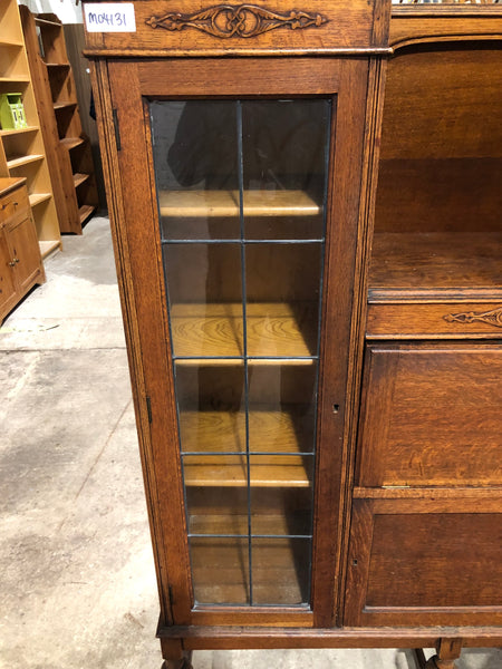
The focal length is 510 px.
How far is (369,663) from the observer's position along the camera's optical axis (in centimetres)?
152

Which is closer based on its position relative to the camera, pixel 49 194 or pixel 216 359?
pixel 216 359

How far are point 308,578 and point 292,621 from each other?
5.0 inches

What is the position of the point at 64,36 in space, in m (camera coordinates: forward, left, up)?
(5.33, 1.94, 3.10)

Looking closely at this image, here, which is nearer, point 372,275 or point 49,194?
point 372,275

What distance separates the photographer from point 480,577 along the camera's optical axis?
128 centimetres

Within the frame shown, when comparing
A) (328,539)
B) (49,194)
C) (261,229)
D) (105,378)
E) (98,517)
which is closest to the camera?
(261,229)

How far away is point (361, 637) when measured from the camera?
51.8 inches

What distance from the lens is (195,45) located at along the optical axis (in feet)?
2.68

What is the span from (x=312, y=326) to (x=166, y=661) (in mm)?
1032

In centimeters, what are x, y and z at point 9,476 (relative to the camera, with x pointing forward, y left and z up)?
(224, 105, -62)

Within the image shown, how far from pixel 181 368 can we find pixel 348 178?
514 millimetres

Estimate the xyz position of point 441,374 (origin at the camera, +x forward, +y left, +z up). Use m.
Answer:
(1.07, -0.40, -0.08)

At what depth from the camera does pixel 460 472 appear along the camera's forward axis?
1.17m

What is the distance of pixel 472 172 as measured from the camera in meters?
1.31

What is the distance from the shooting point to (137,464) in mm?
2295

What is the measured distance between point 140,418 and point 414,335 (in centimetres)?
60

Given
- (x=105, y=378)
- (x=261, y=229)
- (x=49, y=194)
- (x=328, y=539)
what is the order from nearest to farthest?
(x=261, y=229) < (x=328, y=539) < (x=105, y=378) < (x=49, y=194)

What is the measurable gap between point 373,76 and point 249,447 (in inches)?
31.8

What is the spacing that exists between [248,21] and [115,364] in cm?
248

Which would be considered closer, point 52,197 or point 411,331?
point 411,331

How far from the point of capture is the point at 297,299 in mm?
1072

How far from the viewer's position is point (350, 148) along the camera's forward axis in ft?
2.90
